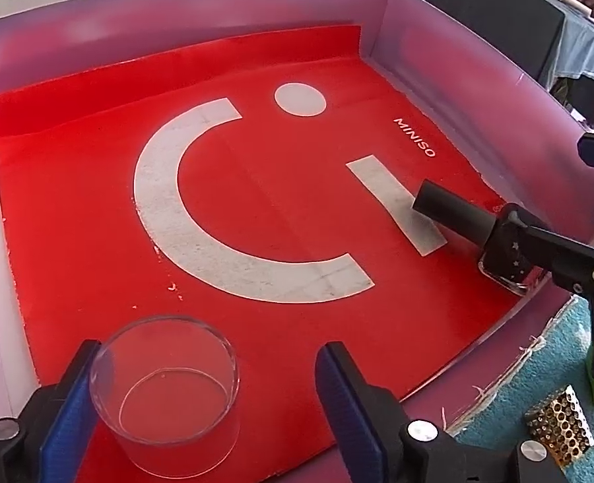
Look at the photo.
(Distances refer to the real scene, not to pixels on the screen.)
Straight-line distance, point 480,266 to point 513,289: 0.022 metres.
Checking point 215,2 against point 296,378, the farther from the camera turns out to be point 215,2.
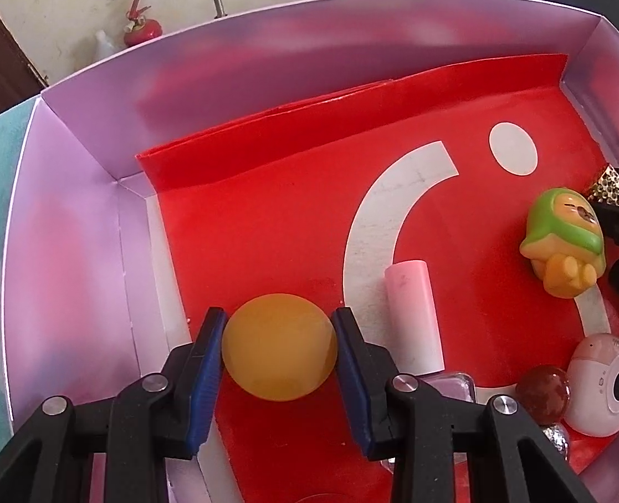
Straight-line distance, point 184,25 to point 266,492: 1.210 metres.
Checking point 266,492 against point 461,127, the farther from the camera turns out to be point 461,127.
